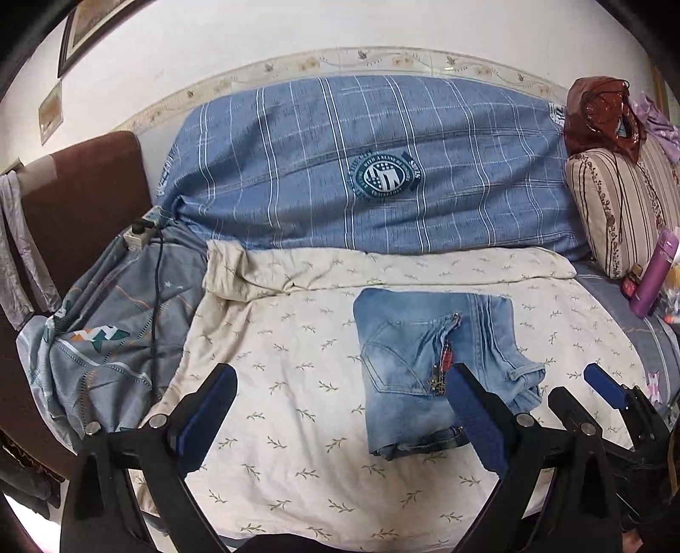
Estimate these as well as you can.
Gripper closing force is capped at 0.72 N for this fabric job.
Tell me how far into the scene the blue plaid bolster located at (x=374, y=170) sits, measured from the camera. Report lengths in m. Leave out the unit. 0.503
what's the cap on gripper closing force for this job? The gripper closing force is capped at 0.72 N.
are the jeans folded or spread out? Folded
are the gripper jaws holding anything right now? No, the jaws are open and not holding anything.
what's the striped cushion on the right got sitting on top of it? A shiny reddish-brown bag is sitting on top of the striped cushion.
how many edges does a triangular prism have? 9 edges
